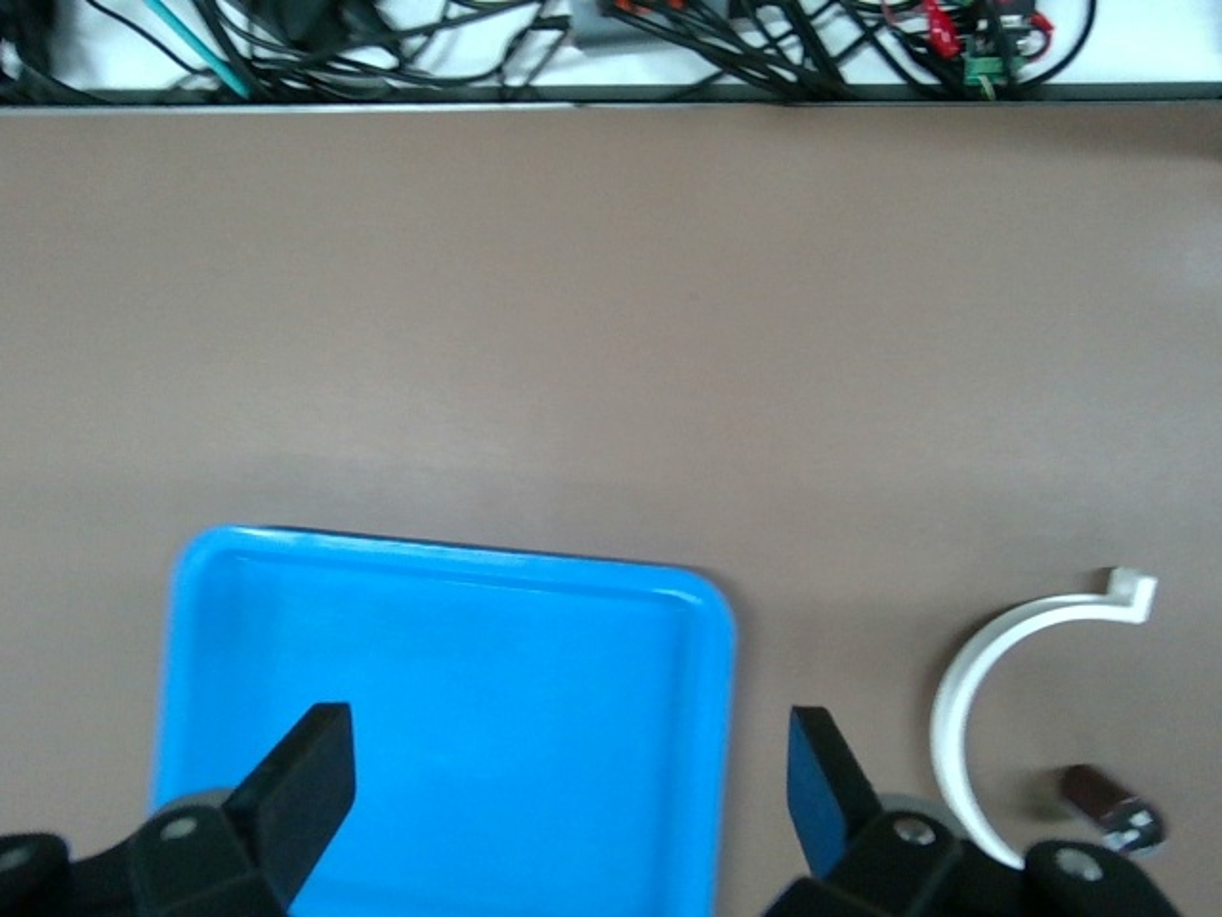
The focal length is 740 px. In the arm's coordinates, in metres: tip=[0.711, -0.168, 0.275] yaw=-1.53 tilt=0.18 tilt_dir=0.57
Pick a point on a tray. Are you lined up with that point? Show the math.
Tray: at (442, 669)
Spot straight below the gripper: (643, 602)
Offset right in the picture ≈ -0.124 m
Offset up in the picture ≈ -0.040 m
Picture right, in the arm's axes = (cos(yaw), sin(yaw)) = (cos(-1.53), sin(-1.53)) = (0.041, -0.999)
Picture up, in the arm's axes = (-sin(yaw), cos(yaw)) = (0.999, 0.041)
Move = offset right × picture right + offset up × picture up = -0.124 × (0.041, -0.999) + (-0.040) × (0.999, 0.041) = (-0.045, 0.122) m
Target = tip + move = (0.711, -0.168) + (-0.045, 0.122) = (0.666, -0.046) m
Distance to move = √((-0.045)² + 0.122²) = 0.130 m
Lined up (within 0.02 m)? 0.130 ≥ 0.02, so no
